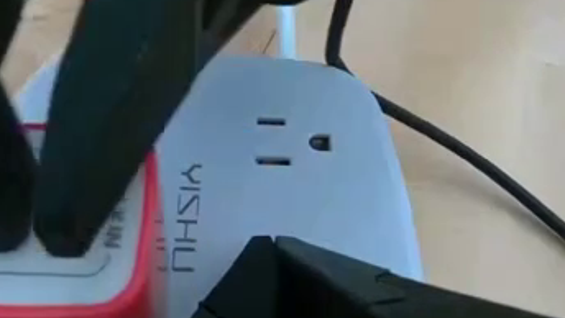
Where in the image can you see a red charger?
(38, 272)

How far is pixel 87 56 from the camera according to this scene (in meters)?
0.063

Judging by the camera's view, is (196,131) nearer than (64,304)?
No

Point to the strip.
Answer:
(299, 149)

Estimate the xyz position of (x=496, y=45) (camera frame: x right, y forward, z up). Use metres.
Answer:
(0.087, 0.231, 0.047)

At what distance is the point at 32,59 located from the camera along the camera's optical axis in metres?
0.199

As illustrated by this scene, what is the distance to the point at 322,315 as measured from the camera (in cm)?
7.5

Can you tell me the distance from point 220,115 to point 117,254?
0.225 ft

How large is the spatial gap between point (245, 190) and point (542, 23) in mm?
186

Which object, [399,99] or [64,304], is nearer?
[64,304]

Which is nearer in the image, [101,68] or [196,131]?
[101,68]

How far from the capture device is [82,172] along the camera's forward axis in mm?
60

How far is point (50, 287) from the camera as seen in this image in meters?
0.059

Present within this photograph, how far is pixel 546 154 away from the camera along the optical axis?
19.7 cm

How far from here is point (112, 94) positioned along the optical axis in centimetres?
6.3

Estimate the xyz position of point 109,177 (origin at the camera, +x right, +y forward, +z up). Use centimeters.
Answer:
(-2.1, 6.4, -0.2)

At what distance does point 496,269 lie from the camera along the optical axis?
6.58 inches

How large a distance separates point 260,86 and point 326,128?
0.82 inches

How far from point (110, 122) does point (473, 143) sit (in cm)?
16.0
